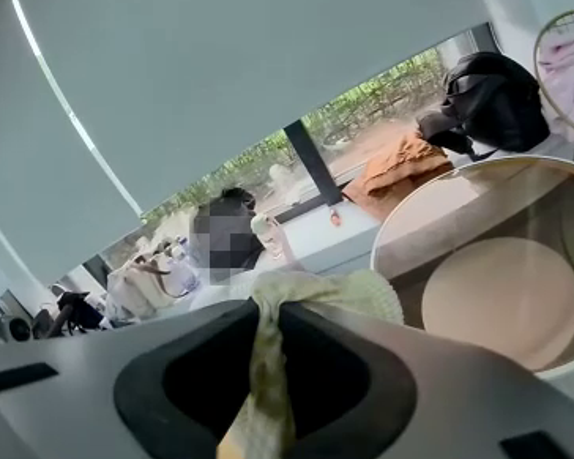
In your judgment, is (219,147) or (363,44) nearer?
(363,44)

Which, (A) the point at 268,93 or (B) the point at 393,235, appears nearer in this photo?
(B) the point at 393,235

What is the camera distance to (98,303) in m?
1.290

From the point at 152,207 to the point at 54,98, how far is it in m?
0.761

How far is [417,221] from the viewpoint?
68.4 cm

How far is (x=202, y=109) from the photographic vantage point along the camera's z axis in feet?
2.536

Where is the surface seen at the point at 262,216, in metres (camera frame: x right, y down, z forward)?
(-0.088, -0.044, 0.862)

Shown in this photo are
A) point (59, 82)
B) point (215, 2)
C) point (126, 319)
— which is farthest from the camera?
point (126, 319)

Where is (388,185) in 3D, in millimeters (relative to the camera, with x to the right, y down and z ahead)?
(350, -142, 776)

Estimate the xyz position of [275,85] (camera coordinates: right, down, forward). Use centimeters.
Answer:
(-3.6, -49.1, 72.0)

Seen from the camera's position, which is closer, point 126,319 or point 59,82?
point 59,82

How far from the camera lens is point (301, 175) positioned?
1.325 meters

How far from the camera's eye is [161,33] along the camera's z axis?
24.10 inches

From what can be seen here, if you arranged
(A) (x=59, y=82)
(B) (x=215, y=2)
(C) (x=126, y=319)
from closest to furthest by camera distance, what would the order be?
(B) (x=215, y=2) → (A) (x=59, y=82) → (C) (x=126, y=319)

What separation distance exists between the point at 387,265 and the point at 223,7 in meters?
0.975

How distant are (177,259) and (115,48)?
948mm

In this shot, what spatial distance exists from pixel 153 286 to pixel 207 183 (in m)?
0.621

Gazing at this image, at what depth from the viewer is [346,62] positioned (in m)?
0.664

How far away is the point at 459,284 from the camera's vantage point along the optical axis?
2.118 feet

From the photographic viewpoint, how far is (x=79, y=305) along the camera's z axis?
125.6cm

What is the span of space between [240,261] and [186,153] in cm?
49.6

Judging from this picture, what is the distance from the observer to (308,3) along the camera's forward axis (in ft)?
1.841

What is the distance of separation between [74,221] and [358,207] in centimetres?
155.3
